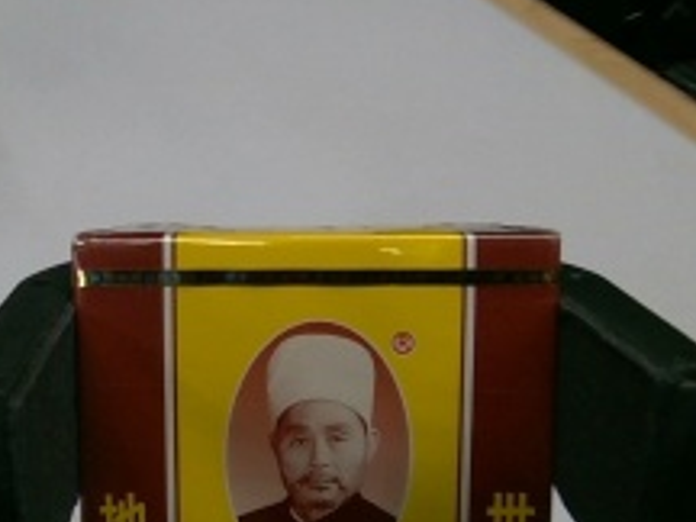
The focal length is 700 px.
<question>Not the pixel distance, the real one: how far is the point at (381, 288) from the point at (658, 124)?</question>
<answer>39.1 cm</answer>
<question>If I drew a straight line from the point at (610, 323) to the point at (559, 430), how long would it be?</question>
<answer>1.4 cm</answer>
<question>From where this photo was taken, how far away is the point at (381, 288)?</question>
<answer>7.9 cm</answer>
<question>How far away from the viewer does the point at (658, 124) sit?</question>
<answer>42.2 cm</answer>
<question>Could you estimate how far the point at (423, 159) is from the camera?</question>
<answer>36.3 cm</answer>
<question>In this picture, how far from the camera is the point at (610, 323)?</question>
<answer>7.7 cm</answer>
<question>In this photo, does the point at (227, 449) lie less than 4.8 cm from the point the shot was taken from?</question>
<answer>no</answer>
